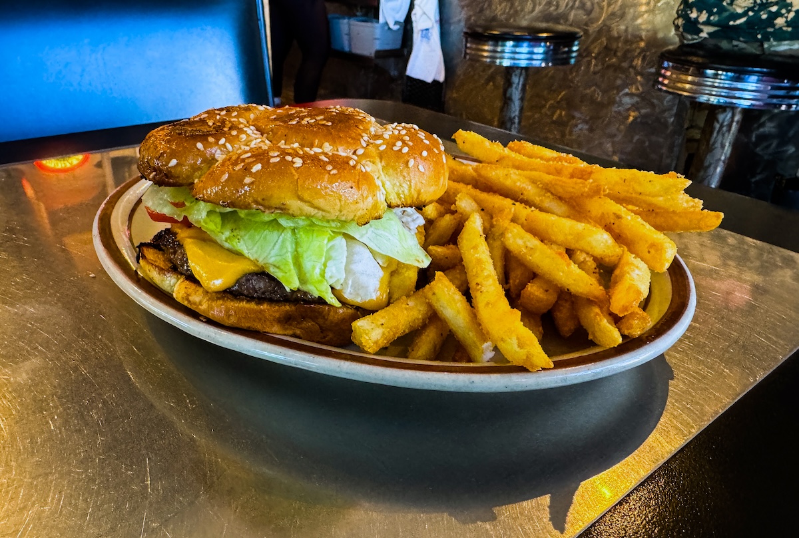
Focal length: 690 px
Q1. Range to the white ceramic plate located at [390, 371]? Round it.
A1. Roughly 28cm from the viewpoint.

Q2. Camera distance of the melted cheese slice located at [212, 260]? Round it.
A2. It's 33cm away.

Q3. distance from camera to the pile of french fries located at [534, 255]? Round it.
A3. The camera is 32cm from the pile of french fries located at [534, 255].

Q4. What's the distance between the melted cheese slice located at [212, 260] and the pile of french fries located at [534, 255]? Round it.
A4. It comes to 15cm.

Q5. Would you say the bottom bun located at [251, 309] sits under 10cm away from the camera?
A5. No

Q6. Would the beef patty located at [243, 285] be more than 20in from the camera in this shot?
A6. No

